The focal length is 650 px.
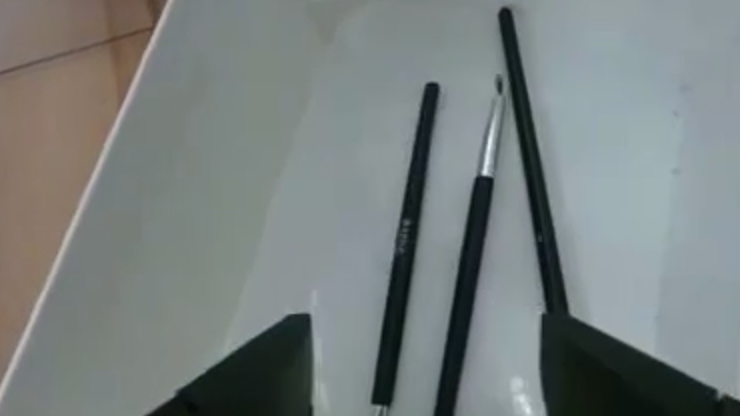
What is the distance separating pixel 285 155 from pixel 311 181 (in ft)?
0.043

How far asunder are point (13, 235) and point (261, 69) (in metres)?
0.114

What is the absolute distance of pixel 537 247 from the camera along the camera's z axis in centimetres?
19.9

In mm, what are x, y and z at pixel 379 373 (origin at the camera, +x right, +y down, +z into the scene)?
(3, 49, 191)

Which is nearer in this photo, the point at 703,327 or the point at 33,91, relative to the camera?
the point at 703,327

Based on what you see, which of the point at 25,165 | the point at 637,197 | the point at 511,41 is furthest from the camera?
the point at 25,165

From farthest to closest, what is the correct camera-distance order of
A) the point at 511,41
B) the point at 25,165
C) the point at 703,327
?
the point at 25,165
the point at 511,41
the point at 703,327

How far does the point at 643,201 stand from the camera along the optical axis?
0.201 meters

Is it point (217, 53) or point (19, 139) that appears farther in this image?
point (19, 139)

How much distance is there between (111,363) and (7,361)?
8.9cm

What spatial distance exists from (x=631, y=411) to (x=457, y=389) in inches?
4.50

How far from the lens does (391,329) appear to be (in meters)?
0.194

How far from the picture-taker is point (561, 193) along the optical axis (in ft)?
0.674

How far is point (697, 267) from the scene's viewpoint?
176mm

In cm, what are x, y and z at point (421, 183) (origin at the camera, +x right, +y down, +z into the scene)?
(1.7, -0.8, 21.1)

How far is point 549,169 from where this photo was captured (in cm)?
20.9

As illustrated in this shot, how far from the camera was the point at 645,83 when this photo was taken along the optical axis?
216 millimetres

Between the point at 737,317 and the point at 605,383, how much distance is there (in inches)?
2.82

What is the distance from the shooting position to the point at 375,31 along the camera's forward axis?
0.238 meters

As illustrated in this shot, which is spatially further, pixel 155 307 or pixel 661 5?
pixel 661 5

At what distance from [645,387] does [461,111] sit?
15.6 cm

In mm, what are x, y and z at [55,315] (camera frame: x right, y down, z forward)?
(-65, 22, 132)

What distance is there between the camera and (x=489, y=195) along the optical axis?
207 millimetres
